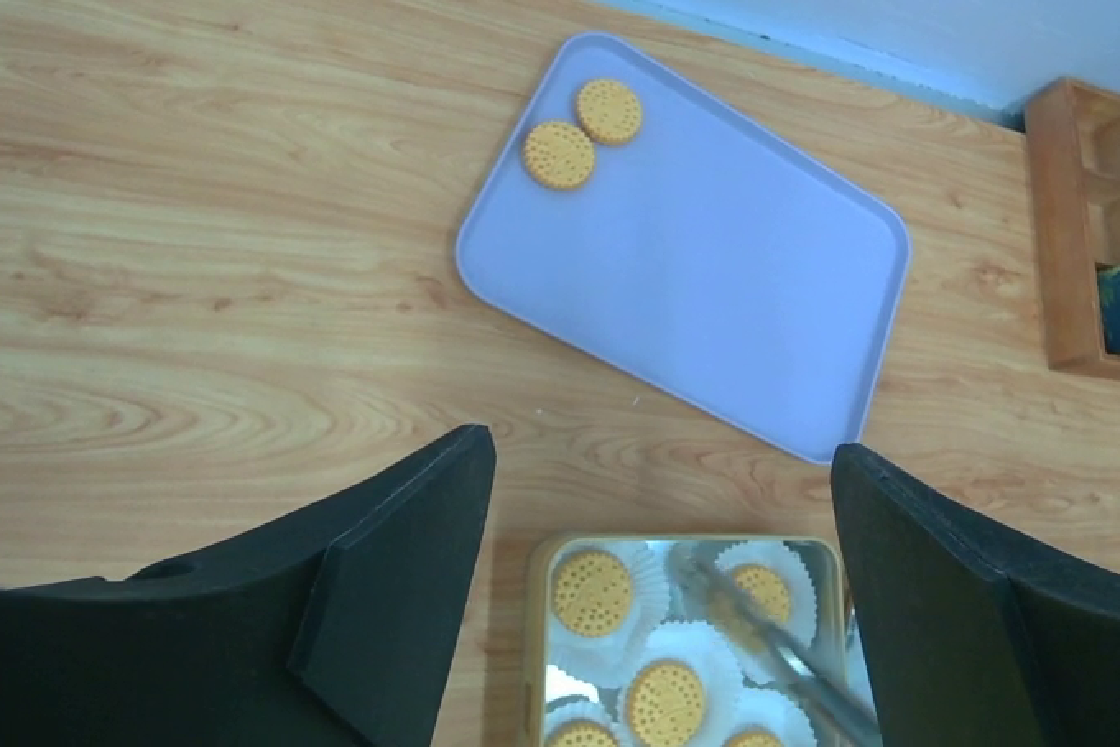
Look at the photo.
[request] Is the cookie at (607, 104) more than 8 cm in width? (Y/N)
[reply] N
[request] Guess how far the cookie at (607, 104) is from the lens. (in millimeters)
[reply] The camera is 496 mm from the cookie at (607, 104).
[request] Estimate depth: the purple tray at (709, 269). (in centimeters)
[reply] That's 51 cm.
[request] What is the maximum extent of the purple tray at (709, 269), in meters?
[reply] Approximately 0.31 m.
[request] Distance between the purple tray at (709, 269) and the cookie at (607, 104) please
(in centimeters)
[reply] It comes to 14 cm.
